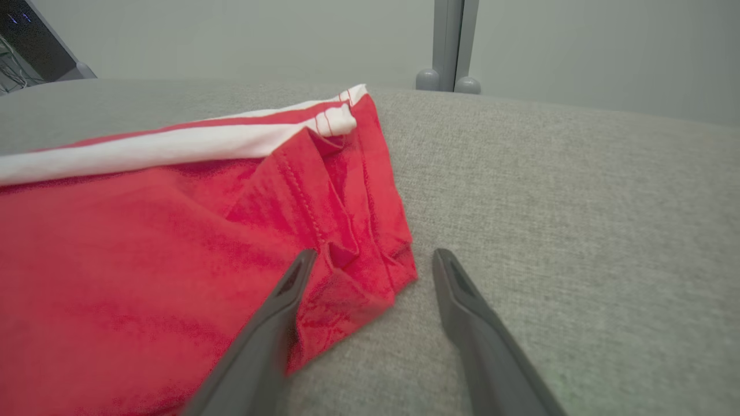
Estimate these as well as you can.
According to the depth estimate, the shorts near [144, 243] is 10.3cm from the camera.
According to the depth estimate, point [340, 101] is 15.0cm from the camera.
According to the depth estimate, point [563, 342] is 7.7cm from the camera.
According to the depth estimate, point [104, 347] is 7.9cm from the camera.
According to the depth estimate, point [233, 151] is 12.5cm from the camera.
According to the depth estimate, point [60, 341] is 8.0cm from the camera.
